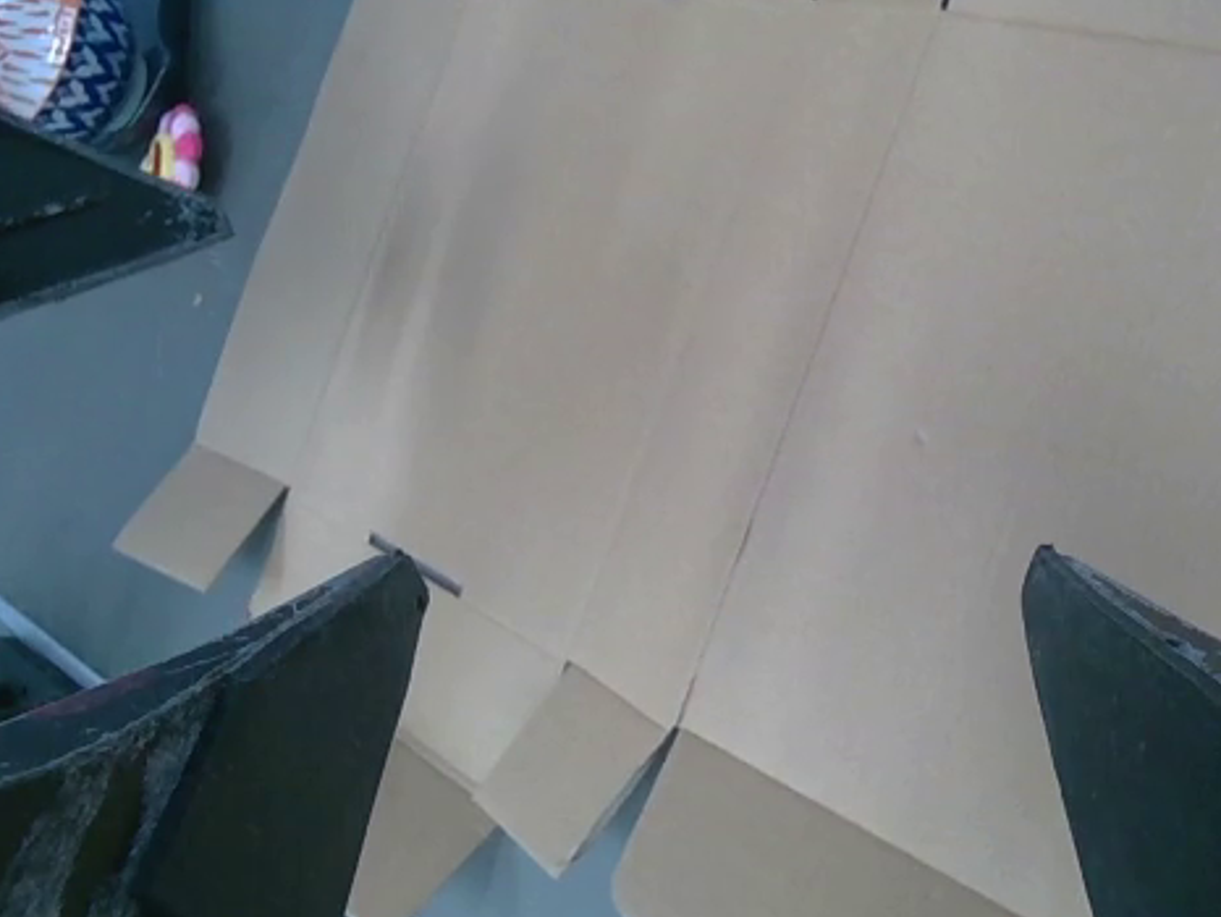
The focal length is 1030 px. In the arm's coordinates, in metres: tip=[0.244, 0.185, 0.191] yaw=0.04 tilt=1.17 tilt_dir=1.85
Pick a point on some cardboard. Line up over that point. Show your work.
Cardboard: pixel (721, 294)
Going straight down, the gripper lands at: (1025, 629)
Gap right in the picture ≈ -0.100 m
Gap up in the picture ≈ 0.120 m
Picture right, in the arm's axes = (cos(yaw), sin(yaw)) = (cos(0.04), sin(0.04)) = (0.999, 0.040)
Picture up, in the arm's axes = (-sin(yaw), cos(yaw)) = (-0.040, 0.999)
Move = gap right × picture right + gap up × picture up = -0.100 × (0.999, 0.040) + 0.120 × (-0.040, 0.999) = (-0.105, 0.116) m
Goal = tip + move = (0.244, 0.185) + (-0.105, 0.116) = (0.139, 0.301) m
Length of the move = √((-0.105)² + 0.116²) = 0.156 m
Lined up before the move (within 0.02 m)? 0.156 ≥ 0.02, so no
